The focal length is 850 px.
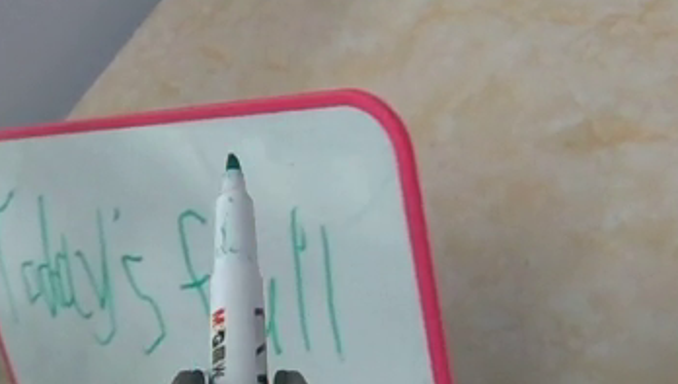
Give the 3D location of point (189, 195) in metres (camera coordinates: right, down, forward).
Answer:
(-0.069, 0.002, 0.386)

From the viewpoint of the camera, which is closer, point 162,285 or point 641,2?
point 162,285

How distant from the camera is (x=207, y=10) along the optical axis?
87.8cm

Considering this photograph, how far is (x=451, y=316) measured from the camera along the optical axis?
0.525 m

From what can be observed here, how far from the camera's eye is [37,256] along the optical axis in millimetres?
481

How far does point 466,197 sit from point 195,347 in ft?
0.751

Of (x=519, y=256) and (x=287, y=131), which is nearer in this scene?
(x=287, y=131)

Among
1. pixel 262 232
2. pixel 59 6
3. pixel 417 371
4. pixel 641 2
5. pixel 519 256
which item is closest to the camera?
pixel 417 371

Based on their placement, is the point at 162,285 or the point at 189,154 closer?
the point at 189,154

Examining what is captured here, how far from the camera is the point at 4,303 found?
52.7cm

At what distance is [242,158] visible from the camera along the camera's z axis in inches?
14.08

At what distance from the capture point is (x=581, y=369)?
0.463 m

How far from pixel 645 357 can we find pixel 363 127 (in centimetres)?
23.0

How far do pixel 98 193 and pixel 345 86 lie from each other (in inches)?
12.17

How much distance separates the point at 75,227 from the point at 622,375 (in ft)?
0.993

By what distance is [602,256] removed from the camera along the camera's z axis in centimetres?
49.4

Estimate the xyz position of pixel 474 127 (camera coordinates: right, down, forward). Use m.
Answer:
(0.092, -0.043, 0.598)

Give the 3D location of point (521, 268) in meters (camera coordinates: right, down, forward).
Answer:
(0.109, 0.047, 0.518)

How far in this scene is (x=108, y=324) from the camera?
460 mm

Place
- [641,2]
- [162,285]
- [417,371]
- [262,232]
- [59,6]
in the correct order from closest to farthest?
[417,371] < [262,232] < [162,285] < [641,2] < [59,6]

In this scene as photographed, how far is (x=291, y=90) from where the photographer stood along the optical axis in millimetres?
731

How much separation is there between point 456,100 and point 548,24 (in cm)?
8.0
